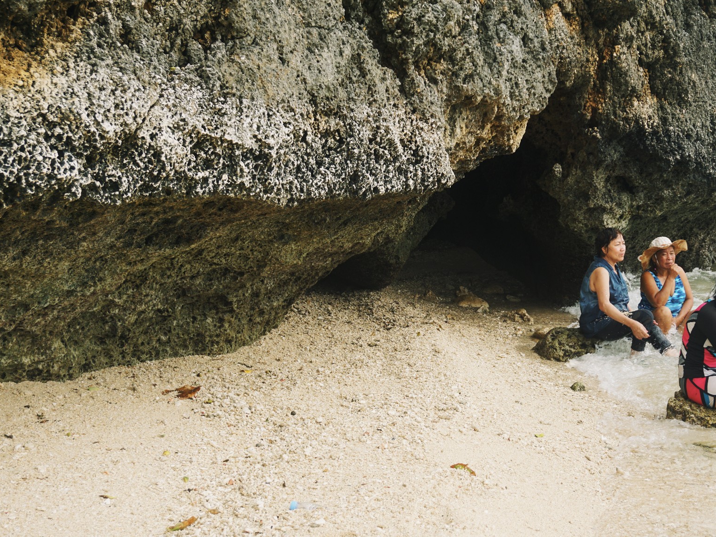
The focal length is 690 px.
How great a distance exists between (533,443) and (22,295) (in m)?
2.92

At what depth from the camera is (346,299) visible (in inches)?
261

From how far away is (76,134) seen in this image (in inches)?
119

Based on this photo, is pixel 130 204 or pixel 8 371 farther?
pixel 8 371

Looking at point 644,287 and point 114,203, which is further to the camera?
point 644,287

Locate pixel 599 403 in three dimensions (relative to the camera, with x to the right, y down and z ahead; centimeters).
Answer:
(169, 95, 474)

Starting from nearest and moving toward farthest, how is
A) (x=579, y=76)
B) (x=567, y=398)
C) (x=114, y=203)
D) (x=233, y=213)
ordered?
(x=114, y=203)
(x=233, y=213)
(x=567, y=398)
(x=579, y=76)

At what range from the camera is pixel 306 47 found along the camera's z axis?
3.88 meters

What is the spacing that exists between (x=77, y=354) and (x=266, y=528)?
196 centimetres

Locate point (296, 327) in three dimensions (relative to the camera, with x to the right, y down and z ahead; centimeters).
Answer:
(-50, 49, 577)

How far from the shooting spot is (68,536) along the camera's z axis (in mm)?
2969

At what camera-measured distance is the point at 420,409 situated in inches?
170

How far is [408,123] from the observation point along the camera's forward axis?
174 inches

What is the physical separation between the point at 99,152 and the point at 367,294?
3.93 m

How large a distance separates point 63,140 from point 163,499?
1669mm

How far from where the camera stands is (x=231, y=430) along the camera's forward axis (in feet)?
13.1

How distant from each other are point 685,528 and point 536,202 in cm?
465

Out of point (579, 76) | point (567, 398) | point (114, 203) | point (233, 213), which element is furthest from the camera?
point (579, 76)

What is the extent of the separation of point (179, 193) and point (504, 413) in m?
2.43

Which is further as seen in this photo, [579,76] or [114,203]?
[579,76]

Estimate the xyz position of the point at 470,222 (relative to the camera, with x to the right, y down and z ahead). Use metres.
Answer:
(1.43, -0.58, 8.71)

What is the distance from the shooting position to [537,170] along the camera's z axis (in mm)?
7075

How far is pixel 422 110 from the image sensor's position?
4.50 metres
